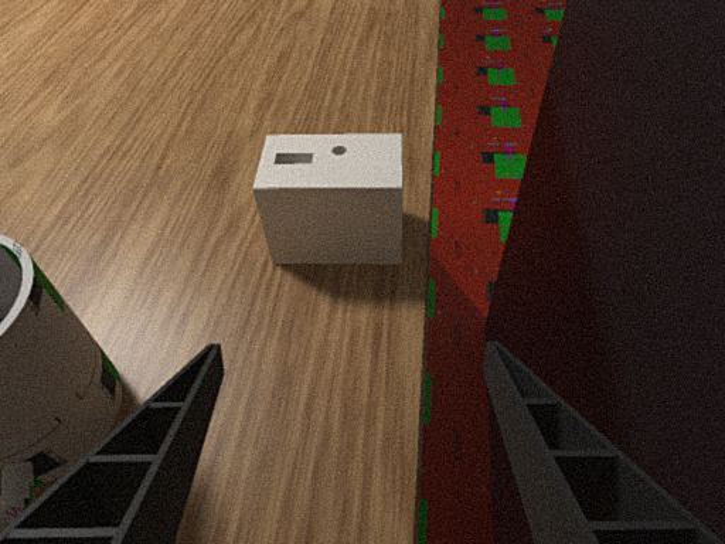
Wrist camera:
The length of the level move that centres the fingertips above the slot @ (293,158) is 14 cm.
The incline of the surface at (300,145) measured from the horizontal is 1°.
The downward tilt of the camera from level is 50°.
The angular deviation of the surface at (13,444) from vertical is 1°.
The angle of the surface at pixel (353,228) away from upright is 0°.
